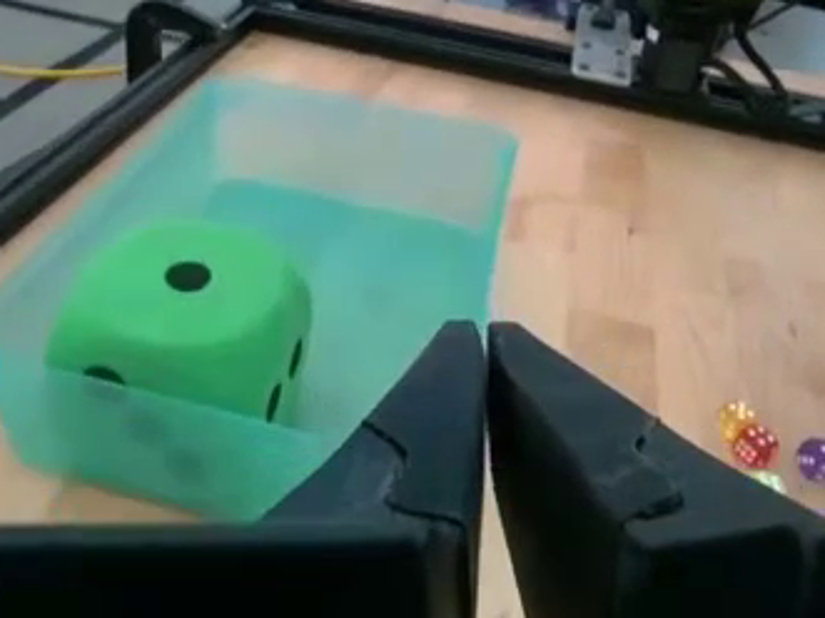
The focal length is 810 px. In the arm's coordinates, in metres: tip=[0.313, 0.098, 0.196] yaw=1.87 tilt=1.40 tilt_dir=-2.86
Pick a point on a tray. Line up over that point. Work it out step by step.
Tray: at (350, 225)
Going straight down, the gripper lands: below the picture
Gap right in the picture ≈ -0.026 m
Gap up in the picture ≈ 0.321 m
Picture right, in the arm's axes = (cos(yaw), sin(yaw)) = (cos(1.87), sin(1.87)) = (-0.295, 0.956)
Picture up, in the arm's axes = (-sin(yaw), cos(yaw)) = (-0.956, -0.295)
Move = gap right × picture right + gap up × picture up = -0.026 × (-0.295, 0.956) + 0.321 × (-0.956, -0.295) = (-0.299, -0.120) m
Goal = tip + move = (0.313, 0.098) + (-0.299, -0.120) = (0.014, -0.022) m
Length of the move = √((-0.299)² + (-0.120)²) = 0.322 m
Lined up to begin with (within 0.02 m)? 0.322 ≥ 0.02, so no
